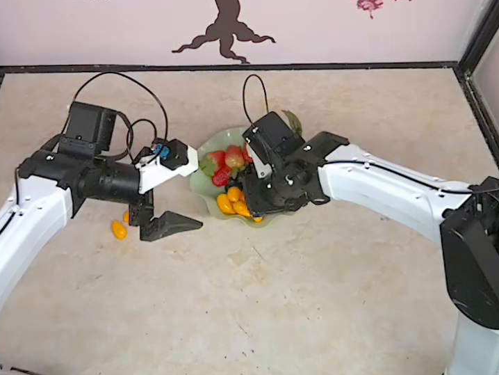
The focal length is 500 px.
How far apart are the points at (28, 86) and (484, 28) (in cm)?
108.8
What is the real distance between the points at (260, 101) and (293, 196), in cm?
43.7
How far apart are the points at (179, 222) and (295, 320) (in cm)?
31.6
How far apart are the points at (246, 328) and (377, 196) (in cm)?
39.6
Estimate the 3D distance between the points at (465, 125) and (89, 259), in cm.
85.1
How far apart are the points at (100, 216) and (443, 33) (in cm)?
91.7
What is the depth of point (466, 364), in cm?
61.3
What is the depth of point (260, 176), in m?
0.836
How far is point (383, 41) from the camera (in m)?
1.239
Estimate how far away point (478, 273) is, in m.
0.482
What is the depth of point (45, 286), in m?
0.901
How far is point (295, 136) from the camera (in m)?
0.739
